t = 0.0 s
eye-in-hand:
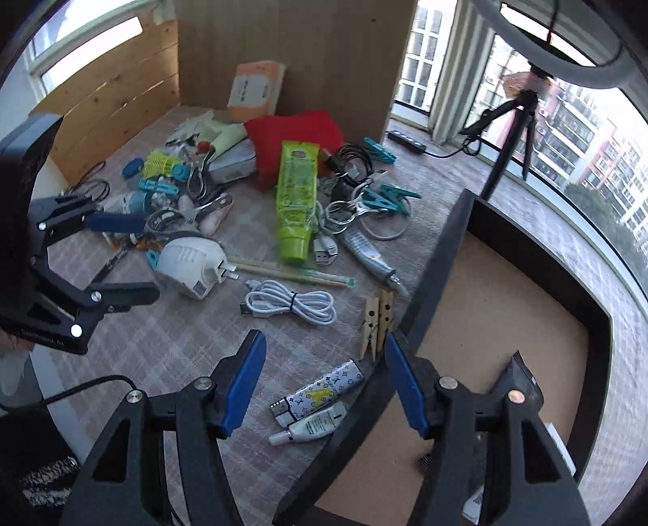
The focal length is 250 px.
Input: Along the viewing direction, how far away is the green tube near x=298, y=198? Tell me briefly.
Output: Estimated at 25.5 cm.
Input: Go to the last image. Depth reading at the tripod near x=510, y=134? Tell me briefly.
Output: Close to 22.2 cm.
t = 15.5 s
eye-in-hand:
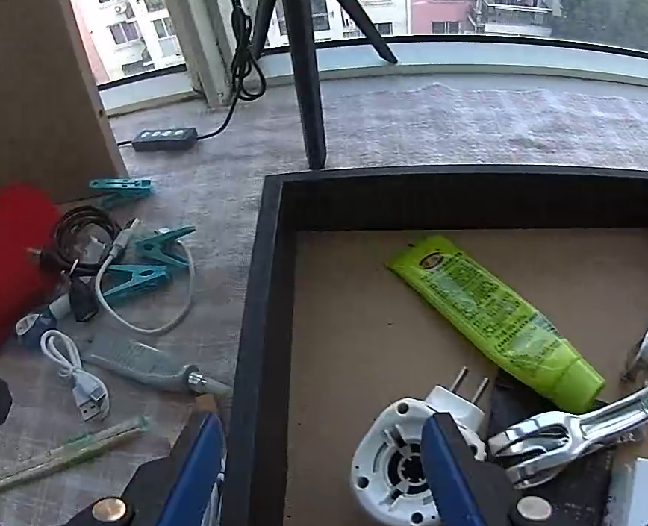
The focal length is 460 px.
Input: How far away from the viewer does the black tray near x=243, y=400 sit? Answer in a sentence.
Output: I'd estimate 20.3 cm.
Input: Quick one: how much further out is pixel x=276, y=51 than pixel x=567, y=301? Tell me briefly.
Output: Around 18.7 cm deeper.
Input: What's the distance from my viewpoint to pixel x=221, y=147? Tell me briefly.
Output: About 39.8 cm.
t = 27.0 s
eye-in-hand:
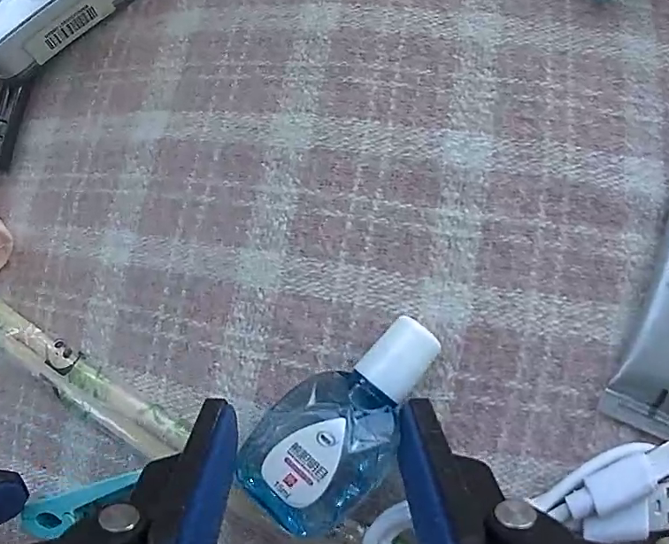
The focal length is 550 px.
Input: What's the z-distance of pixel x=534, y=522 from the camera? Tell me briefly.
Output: 7.6 cm, roughly.
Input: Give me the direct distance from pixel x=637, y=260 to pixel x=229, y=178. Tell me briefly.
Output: Around 11.2 cm, point to point.
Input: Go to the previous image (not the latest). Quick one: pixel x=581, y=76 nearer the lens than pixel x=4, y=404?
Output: no
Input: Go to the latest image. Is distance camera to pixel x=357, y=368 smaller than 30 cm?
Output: yes
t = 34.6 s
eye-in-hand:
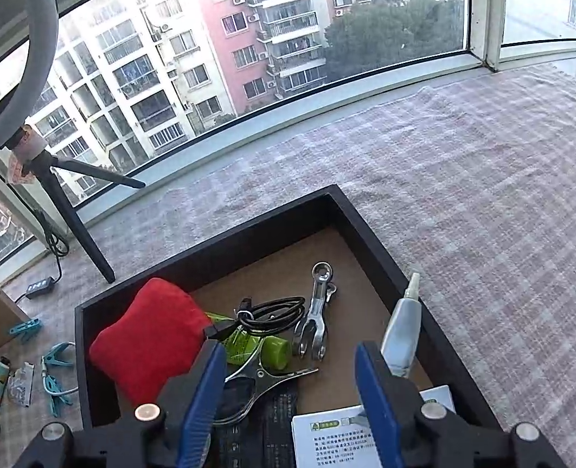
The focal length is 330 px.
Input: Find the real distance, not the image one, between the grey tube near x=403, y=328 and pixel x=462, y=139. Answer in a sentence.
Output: I'd say 33.2 cm.
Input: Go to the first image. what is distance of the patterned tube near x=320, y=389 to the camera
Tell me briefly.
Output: Roughly 18.8 cm from the viewpoint.
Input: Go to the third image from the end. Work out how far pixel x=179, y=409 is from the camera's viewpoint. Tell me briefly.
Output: 25.2 cm or so.
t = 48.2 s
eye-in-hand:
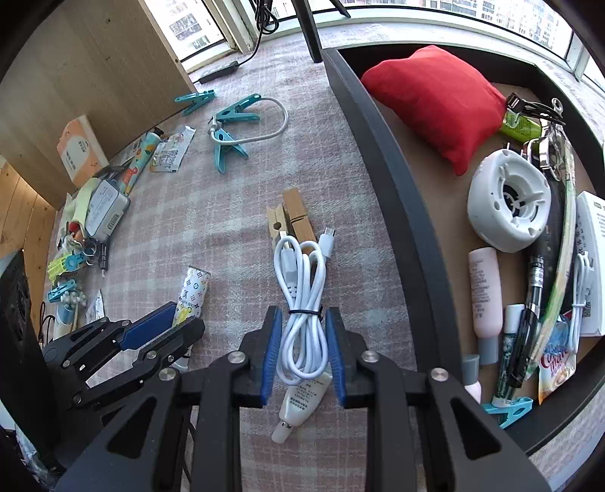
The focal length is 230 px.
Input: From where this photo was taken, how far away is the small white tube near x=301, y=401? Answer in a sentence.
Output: It's about 12.7 cm away.
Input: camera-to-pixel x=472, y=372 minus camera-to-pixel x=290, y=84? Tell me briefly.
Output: Close to -11.4 cm.
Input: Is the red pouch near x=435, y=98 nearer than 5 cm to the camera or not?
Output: no
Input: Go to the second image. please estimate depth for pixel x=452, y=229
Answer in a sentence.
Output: It's 30.6 cm away.
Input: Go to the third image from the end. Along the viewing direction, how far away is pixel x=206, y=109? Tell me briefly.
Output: About 15.8 cm from the camera.
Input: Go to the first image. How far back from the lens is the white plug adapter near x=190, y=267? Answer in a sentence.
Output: I'd say 19.5 cm.
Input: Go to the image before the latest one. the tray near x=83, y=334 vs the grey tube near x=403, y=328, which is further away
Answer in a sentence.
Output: I'd go with the tray.
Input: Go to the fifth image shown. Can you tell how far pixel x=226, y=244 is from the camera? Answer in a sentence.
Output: The camera is 17.4 cm from pixel x=226, y=244.
